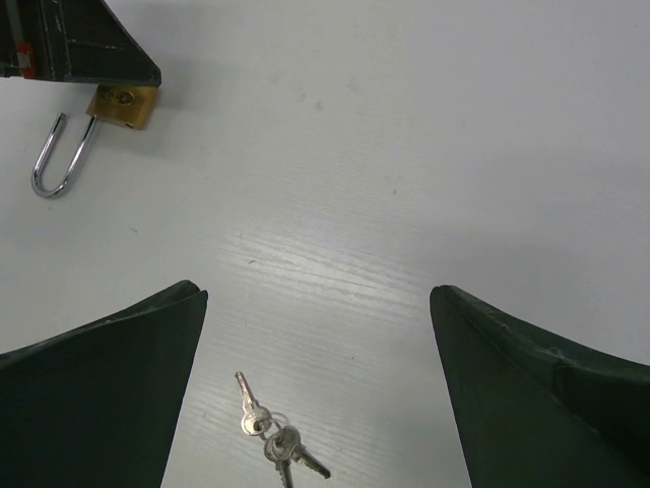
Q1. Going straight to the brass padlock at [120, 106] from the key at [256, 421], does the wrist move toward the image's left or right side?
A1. left

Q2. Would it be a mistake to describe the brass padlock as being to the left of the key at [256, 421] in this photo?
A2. no

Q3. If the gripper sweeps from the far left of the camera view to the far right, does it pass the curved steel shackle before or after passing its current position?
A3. before

